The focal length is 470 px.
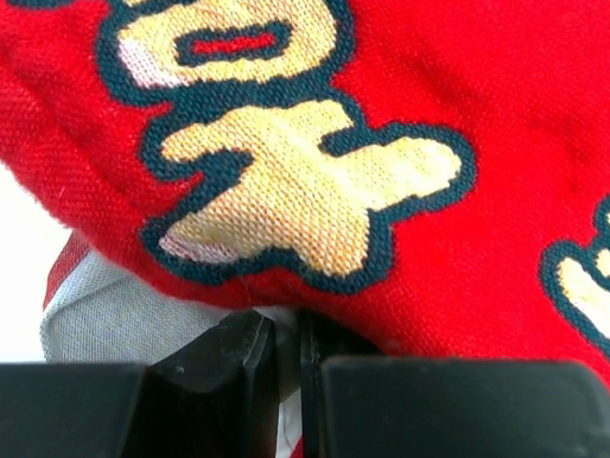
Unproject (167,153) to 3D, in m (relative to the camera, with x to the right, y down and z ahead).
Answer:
(-0.025, -0.014, 0.081)

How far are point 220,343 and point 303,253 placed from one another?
24mm

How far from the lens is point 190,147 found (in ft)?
0.267

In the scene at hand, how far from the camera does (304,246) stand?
8.2 cm

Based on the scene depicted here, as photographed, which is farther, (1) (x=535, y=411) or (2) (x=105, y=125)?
(2) (x=105, y=125)

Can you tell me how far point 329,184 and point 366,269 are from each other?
0.017 meters

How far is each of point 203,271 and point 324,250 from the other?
0.024 metres

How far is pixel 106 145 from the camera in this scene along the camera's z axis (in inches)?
3.19

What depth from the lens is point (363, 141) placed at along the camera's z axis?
0.292 ft

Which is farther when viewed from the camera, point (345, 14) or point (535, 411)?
point (345, 14)

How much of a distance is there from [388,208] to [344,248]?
1.1 cm

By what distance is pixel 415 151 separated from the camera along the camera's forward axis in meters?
0.091

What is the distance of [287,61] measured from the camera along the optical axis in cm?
8.9

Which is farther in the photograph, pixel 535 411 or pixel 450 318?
pixel 450 318

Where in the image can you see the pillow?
(105, 318)

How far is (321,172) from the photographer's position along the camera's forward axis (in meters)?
0.083

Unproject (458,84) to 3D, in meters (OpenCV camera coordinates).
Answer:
(0.033, -0.031, 0.096)

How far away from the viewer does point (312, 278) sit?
3.29 inches
